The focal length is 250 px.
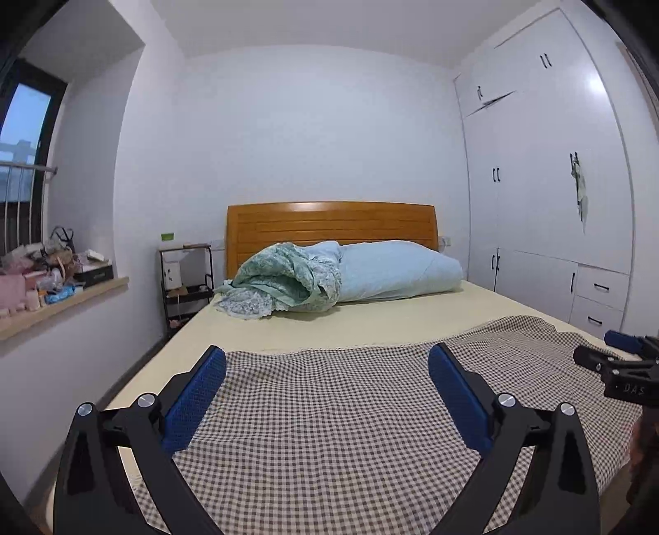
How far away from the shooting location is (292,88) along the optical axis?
5.798 feet

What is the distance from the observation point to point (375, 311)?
1217 millimetres

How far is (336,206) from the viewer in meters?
1.948

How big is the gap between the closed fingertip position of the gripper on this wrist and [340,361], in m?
0.644

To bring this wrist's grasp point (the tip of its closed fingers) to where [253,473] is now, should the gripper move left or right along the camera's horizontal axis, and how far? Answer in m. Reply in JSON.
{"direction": "left", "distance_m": 0.122}

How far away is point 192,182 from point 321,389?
6.274 feet

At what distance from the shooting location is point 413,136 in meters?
1.991

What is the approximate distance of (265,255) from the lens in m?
1.146

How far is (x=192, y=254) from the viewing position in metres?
1.726

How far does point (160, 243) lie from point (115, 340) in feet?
2.510

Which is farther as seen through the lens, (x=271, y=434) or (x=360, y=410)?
(x=360, y=410)

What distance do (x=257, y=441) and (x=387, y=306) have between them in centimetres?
99.6

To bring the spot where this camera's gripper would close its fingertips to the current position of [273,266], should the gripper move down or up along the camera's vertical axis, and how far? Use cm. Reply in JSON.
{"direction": "up", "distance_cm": 7.9}

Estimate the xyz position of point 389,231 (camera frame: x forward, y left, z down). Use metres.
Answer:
(2.013, -0.518, -0.369)

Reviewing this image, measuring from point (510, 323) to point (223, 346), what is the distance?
3.744ft

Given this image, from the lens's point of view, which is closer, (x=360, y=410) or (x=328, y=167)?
(x=360, y=410)

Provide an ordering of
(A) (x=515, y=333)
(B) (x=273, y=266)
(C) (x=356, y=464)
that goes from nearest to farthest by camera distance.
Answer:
1. (C) (x=356, y=464)
2. (A) (x=515, y=333)
3. (B) (x=273, y=266)

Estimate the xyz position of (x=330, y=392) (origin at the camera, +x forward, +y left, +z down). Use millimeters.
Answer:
(579, -11, 284)

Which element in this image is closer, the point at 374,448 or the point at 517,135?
the point at 374,448

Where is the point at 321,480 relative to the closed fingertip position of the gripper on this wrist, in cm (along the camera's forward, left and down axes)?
(18.5, 0.7, 29.6)

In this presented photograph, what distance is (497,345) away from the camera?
744 mm

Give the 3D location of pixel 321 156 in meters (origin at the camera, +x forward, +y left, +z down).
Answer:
(1.916, 0.039, -0.980)

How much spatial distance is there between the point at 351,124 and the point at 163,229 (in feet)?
5.851

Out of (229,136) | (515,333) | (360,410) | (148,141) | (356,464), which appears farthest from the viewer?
(229,136)

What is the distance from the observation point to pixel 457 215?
7.161 ft

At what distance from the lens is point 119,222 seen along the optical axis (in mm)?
1145

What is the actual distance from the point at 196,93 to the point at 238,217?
1307 mm
